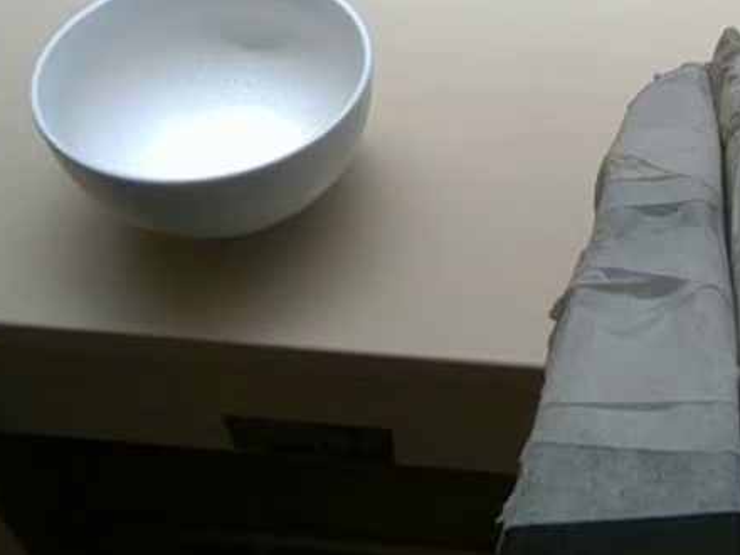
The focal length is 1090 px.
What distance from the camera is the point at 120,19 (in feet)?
1.41

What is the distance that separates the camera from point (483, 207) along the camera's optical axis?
1.398 ft

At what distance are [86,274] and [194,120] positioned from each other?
71 millimetres

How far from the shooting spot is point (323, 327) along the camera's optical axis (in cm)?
40.3

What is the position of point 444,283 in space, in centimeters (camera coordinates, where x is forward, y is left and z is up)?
(40.7, -2.9, -0.2)

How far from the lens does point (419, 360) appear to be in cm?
39.1

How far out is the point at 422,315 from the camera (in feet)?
1.31

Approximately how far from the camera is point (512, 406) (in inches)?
15.77

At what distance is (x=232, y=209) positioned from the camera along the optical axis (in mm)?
383

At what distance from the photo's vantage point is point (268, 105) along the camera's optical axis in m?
0.45

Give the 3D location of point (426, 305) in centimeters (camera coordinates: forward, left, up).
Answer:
(40.2, -2.2, -1.0)

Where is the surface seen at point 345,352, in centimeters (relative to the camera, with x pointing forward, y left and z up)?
(39.6, 0.6, -2.5)

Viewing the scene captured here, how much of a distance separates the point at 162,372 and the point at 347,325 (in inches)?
2.89

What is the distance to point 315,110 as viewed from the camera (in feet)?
1.44
